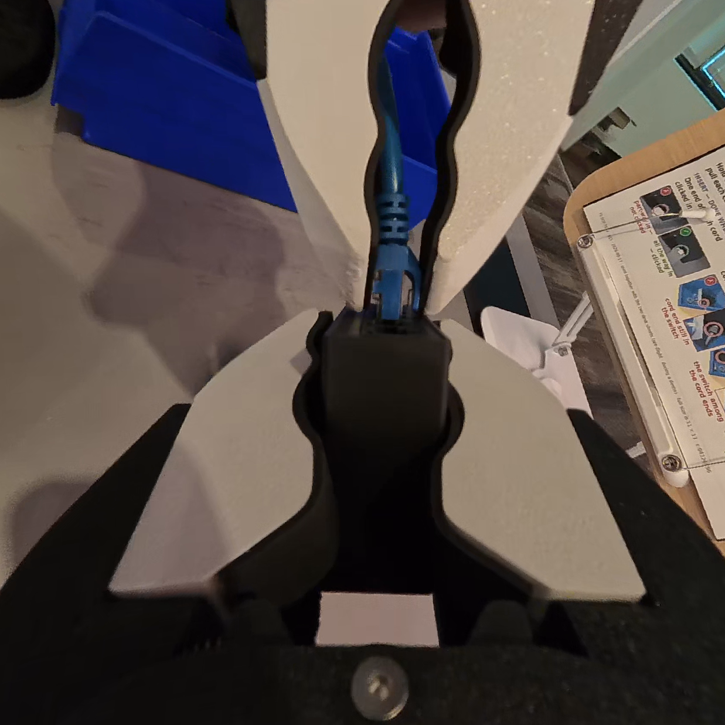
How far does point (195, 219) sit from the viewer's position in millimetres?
348

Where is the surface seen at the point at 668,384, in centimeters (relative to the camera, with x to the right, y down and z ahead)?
(22.8, 1.6, 34.3)

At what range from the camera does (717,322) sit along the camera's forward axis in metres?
0.34

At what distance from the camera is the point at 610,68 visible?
2957 mm

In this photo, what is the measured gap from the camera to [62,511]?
236mm

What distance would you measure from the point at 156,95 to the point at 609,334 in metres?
0.37

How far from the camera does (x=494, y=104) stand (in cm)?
9.8

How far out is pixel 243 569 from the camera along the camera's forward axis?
6.5cm

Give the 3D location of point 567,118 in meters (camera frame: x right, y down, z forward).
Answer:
(0.044, -0.053, 0.099)

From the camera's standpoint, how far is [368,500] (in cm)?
9.0

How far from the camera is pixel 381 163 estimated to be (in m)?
0.12

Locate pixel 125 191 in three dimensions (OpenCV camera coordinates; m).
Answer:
(-0.160, -0.116, 0.325)

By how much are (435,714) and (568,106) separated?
0.361 feet

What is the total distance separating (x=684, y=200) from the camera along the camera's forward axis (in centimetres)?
37.3
